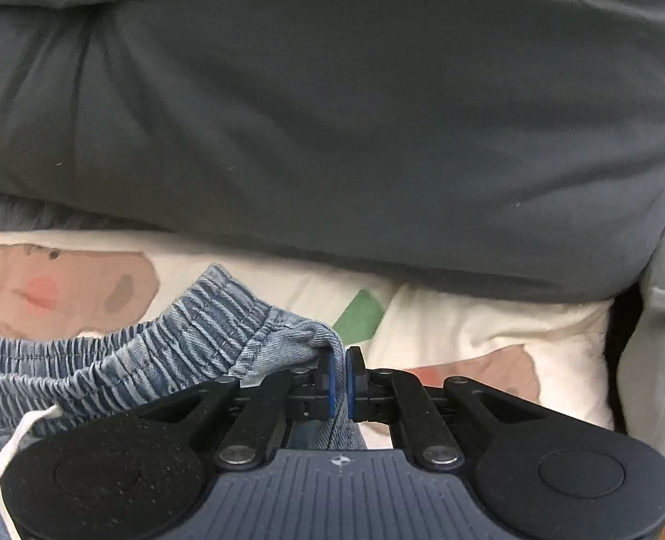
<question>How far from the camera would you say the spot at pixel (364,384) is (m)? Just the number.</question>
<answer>0.091</answer>
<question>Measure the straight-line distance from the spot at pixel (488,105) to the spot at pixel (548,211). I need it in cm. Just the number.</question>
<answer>7.4</answer>
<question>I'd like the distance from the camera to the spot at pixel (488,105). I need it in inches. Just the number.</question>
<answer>5.8</answer>
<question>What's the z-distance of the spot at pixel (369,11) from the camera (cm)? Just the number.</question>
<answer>12.1</answer>
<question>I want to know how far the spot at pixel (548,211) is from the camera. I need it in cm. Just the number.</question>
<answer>17.2</answer>
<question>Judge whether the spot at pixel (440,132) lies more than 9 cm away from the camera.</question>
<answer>Yep.</answer>
